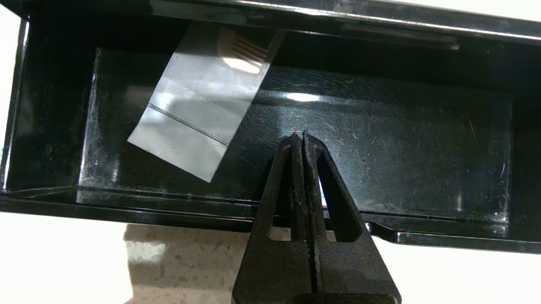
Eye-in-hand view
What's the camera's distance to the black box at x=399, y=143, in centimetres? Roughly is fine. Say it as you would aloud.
fifteen centimetres
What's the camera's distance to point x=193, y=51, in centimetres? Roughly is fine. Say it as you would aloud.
fourteen centimetres
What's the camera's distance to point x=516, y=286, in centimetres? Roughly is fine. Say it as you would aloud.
fifteen centimetres
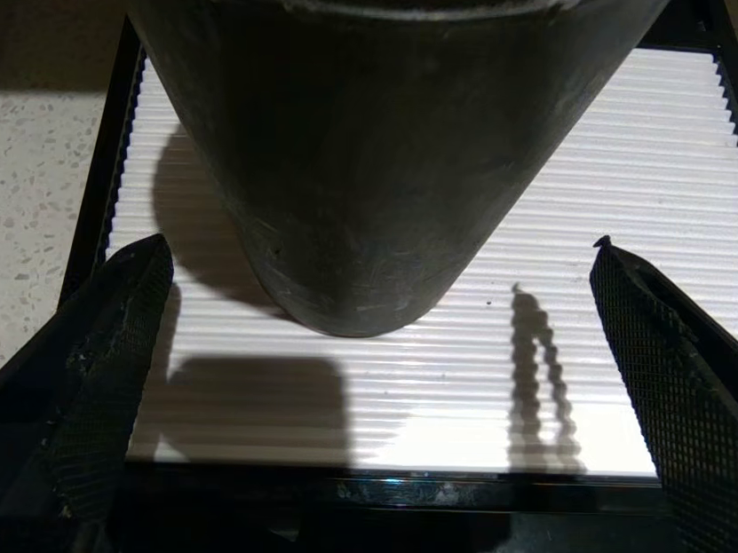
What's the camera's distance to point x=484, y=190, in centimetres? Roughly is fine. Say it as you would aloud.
eight centimetres
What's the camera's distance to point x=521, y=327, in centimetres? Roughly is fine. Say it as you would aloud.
sixteen centimetres
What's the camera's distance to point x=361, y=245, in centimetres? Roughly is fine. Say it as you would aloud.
nine centimetres
